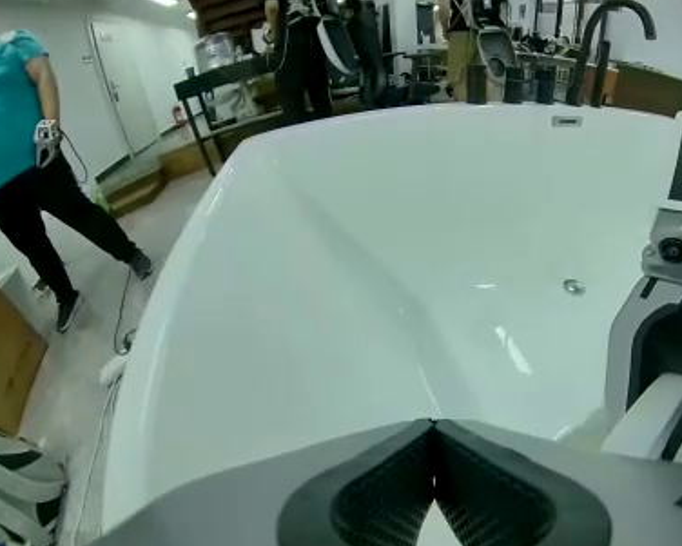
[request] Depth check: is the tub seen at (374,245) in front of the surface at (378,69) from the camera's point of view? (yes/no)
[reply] Yes.
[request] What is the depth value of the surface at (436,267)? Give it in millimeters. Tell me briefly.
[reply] From where the picture was taken, the surface at (436,267) is about 635 millimeters away.
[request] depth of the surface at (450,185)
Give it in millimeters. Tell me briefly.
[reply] From where the picture was taken, the surface at (450,185) is about 546 millimeters away.
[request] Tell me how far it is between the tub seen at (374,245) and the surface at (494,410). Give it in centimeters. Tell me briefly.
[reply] The distance separating the tub seen at (374,245) and the surface at (494,410) is roughly 42.4 centimeters.
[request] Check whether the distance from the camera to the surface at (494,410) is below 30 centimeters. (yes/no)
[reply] No.
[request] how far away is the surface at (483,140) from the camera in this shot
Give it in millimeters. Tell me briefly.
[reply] The surface at (483,140) lies at roughly 502 millimeters from the camera.
